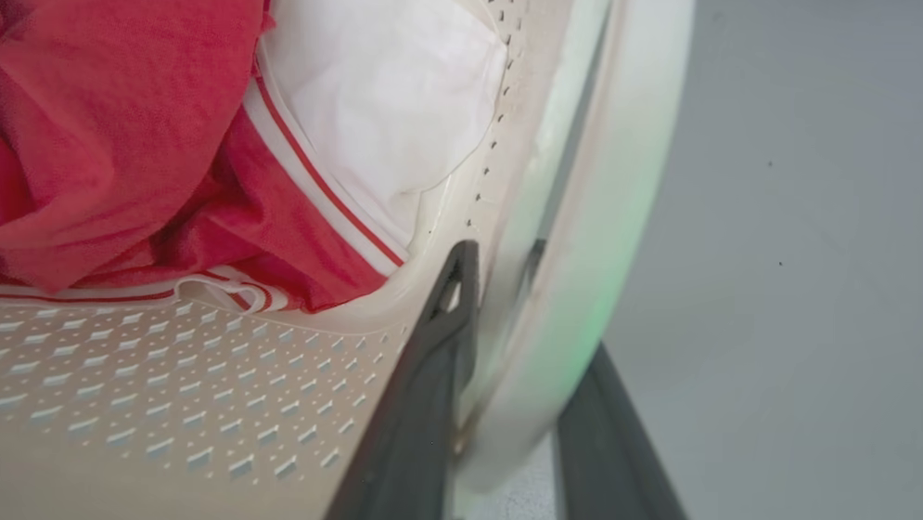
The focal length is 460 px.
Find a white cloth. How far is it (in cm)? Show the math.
Position in the image: (379, 57)
Opposite edges: (268, 90), (470, 12)
Apparent size = √((470 − 268)² + (90 − 12)²) = 217 px
Physical size ≈ 10.2 cm
Depth = focal length × physical size ÷ apparent size = 460 × 10.2 ÷ 217 = 21.6 cm
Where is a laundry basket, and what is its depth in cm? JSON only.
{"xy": [132, 435], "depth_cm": 15.4}
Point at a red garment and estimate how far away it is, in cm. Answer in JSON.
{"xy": [108, 175], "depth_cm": 17.0}
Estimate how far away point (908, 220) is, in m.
0.231
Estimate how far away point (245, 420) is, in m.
0.168
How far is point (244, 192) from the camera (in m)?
0.214
